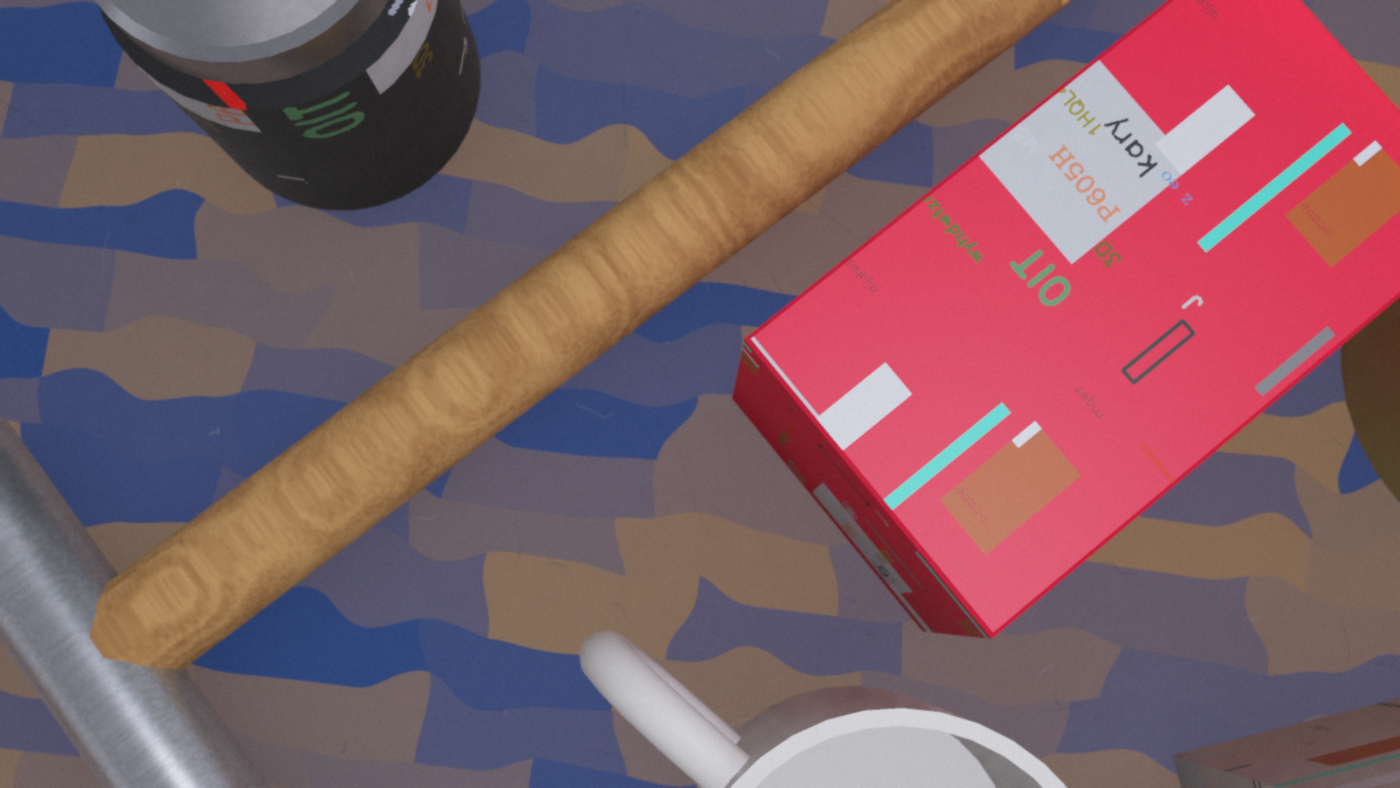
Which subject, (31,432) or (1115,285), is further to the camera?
(31,432)

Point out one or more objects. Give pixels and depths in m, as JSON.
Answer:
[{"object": "box", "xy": [1087, 307], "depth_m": 0.275}]

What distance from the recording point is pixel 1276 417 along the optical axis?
1.162 ft

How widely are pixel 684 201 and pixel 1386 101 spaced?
13.9 centimetres

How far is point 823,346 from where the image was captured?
27.4 cm

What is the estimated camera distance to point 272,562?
32.5 centimetres

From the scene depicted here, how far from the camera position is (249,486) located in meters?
0.329

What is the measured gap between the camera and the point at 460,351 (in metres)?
0.330

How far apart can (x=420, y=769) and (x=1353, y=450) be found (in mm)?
222

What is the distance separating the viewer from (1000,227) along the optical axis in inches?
10.90

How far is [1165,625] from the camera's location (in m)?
0.348

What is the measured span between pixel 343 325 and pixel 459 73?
66 mm

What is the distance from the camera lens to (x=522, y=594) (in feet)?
1.140

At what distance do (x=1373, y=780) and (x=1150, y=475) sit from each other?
6.5 centimetres

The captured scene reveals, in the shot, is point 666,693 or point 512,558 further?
point 512,558

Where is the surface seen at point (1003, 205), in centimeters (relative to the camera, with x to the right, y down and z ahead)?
(5.4, -3.4, 27.7)

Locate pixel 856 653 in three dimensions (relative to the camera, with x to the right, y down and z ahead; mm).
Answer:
(35, 58, 346)

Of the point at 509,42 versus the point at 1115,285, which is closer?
the point at 1115,285
